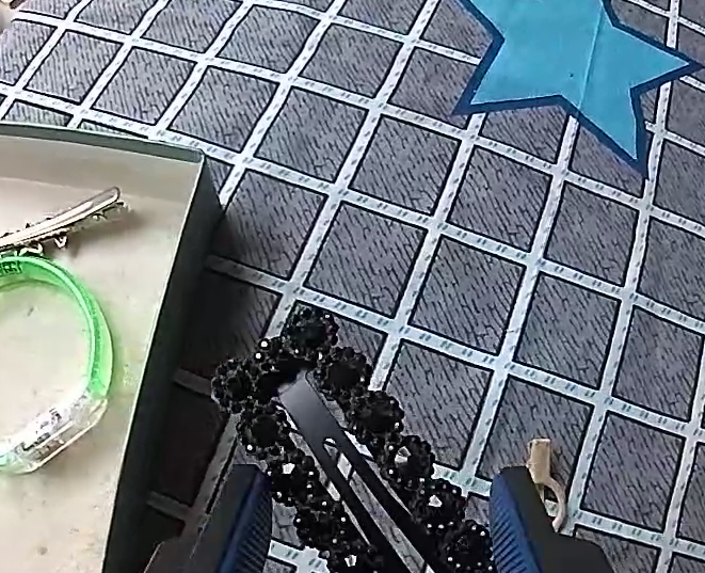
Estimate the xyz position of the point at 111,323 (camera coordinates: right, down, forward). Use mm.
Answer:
(-86, 13, 225)

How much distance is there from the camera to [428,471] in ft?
0.378

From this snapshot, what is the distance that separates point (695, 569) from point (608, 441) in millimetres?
60

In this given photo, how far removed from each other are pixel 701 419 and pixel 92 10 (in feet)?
1.064

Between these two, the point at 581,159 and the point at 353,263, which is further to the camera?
the point at 581,159

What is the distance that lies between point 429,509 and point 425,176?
16.5 centimetres

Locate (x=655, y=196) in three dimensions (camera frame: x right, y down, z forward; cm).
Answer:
(12.8, -3.9, 25.7)

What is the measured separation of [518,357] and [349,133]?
11.1 cm

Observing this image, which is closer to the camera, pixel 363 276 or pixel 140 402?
pixel 140 402

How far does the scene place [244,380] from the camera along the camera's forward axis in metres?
0.130

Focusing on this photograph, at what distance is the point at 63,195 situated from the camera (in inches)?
9.51

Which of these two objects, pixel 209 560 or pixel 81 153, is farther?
pixel 81 153

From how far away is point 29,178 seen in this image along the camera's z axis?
0.242 metres

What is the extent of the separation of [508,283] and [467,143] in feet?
0.201

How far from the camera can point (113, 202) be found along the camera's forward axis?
0.749 ft

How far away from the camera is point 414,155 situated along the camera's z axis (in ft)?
0.849

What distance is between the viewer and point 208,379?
22.3 centimetres

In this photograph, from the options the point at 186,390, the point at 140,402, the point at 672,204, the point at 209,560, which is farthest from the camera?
the point at 672,204

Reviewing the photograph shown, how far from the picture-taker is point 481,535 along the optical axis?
0.118 m

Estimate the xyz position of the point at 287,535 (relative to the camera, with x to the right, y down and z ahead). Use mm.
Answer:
(-22, 81, 204)

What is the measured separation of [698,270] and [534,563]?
0.199m

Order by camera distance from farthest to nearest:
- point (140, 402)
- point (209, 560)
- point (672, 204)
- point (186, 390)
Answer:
point (672, 204) > point (186, 390) > point (140, 402) > point (209, 560)

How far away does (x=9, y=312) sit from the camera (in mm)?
224
